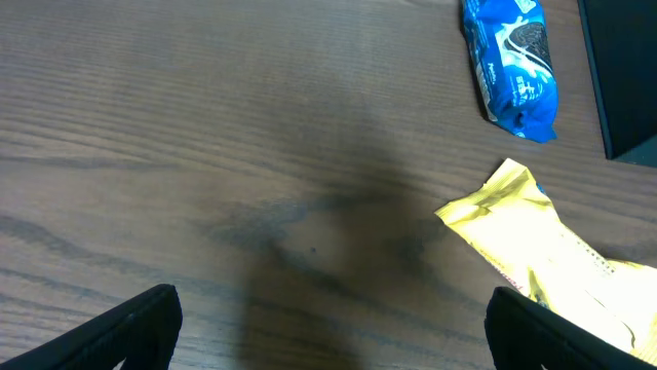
If I crop the image to keep only what lies left of the gripper, will the yellow packet near (x=559, y=256) still be in the crop?
Answer:
no
After a horizontal flip of this photo, the blue cookie packet near (x=510, y=63) would be on which side of the gripper: right or left?
Answer:
left
If you guide a person sharing the camera's view toward the blue cookie packet near (x=510, y=63) by clock directions, with 12 straight ahead, is it closer to 9 o'clock or 3 o'clock?
Answer:
3 o'clock
